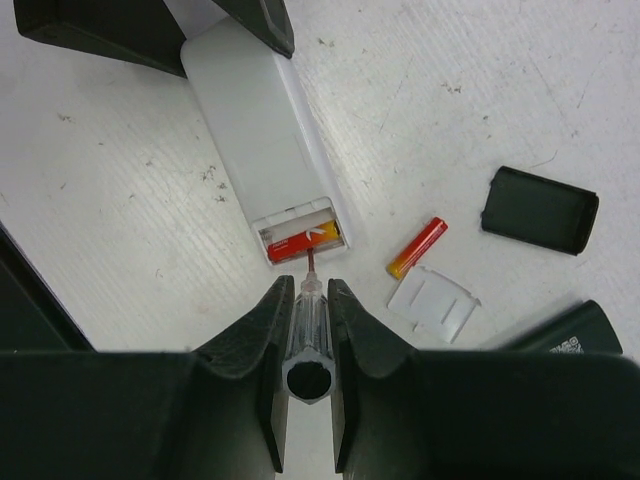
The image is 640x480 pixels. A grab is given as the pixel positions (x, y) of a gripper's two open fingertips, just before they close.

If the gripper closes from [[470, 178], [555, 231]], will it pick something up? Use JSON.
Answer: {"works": false, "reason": "slips"}

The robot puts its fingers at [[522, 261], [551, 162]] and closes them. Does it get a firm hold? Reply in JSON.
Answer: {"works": true}

